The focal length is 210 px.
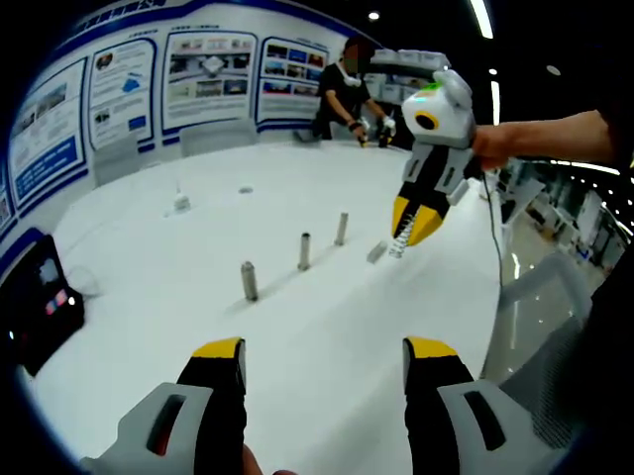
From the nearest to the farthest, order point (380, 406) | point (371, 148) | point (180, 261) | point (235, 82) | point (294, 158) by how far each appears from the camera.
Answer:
point (380, 406) → point (180, 261) → point (294, 158) → point (371, 148) → point (235, 82)

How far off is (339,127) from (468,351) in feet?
5.188

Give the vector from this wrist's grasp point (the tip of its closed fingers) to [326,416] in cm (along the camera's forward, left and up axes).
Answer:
(2.9, -0.2, -10.0)

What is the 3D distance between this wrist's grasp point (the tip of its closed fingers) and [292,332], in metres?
0.115

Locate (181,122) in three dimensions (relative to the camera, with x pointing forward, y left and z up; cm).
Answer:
(139.3, 128.3, 111.6)

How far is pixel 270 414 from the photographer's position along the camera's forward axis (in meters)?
0.139

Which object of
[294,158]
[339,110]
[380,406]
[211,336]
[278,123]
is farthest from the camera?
[278,123]

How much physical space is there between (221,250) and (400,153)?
1.460m

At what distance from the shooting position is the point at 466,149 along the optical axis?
0.172 meters

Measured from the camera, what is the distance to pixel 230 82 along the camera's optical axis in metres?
1.476

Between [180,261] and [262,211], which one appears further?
[262,211]

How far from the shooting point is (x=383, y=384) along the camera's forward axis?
0.173m

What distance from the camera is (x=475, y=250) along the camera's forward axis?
403mm

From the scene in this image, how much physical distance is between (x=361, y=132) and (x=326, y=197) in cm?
93.1

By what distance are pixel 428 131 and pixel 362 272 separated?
21.6cm

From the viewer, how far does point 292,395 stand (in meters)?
0.159

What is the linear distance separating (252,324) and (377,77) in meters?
3.203

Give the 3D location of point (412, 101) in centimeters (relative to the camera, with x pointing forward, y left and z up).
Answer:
(16.5, -9.4, 14.5)

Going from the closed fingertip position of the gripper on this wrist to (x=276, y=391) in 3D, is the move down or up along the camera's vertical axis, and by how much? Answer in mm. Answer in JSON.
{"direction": "down", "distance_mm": 82}

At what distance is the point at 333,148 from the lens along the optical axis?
108.4cm

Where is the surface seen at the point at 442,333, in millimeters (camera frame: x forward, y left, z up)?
(226, -161, -121)

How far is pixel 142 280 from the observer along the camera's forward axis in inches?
9.01

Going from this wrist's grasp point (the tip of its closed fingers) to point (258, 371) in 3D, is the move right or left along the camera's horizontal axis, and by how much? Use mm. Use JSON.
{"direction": "left", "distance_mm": 65}

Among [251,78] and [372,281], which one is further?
[251,78]

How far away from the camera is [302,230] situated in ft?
1.264

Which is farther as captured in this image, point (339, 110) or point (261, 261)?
point (339, 110)

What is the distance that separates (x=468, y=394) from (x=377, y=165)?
3.146 ft
